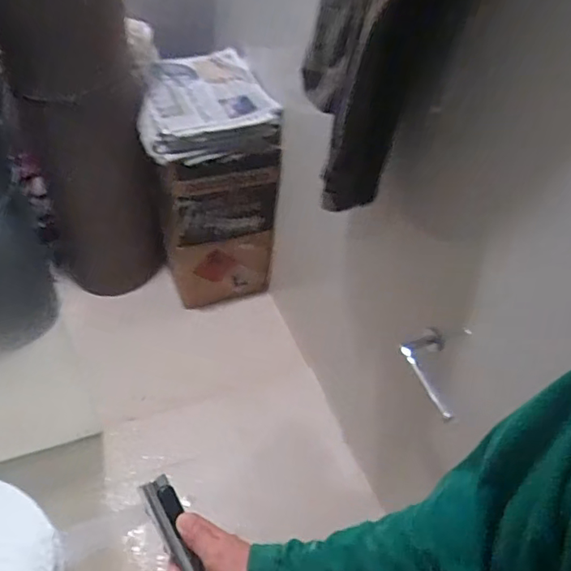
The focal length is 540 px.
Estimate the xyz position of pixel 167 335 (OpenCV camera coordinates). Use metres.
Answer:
(-0.365, 0.156, 1.646)

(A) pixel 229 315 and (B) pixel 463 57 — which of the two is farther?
(A) pixel 229 315

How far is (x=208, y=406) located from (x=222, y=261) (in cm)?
44.6

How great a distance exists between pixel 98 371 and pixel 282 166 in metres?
0.76

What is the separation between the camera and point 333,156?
896 mm

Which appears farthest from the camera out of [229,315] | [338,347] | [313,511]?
[229,315]

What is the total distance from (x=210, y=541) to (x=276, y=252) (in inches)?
48.80

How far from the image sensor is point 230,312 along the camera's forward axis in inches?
69.05

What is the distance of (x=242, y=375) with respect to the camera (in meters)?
1.58

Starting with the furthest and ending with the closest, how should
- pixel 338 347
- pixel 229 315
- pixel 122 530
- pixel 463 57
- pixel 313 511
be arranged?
pixel 229 315 → pixel 338 347 → pixel 313 511 → pixel 122 530 → pixel 463 57

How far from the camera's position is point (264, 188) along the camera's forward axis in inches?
59.84

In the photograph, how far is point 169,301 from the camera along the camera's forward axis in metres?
1.72

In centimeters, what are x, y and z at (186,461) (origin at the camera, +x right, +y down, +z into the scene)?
(-25.9, 46.3, 137.5)

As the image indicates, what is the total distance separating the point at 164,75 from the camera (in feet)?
4.87

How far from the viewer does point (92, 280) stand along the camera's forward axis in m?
1.78

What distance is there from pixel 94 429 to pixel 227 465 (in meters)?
0.36

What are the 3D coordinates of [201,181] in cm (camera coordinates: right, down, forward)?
(-21.9, -26.6, 142.2)

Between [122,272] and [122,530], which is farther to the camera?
[122,272]

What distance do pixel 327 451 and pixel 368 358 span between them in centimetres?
28.8

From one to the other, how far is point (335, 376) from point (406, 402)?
209 mm

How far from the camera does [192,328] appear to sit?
1689mm

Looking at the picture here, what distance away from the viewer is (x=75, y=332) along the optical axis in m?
1.51

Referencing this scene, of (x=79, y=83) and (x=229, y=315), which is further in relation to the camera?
(x=229, y=315)
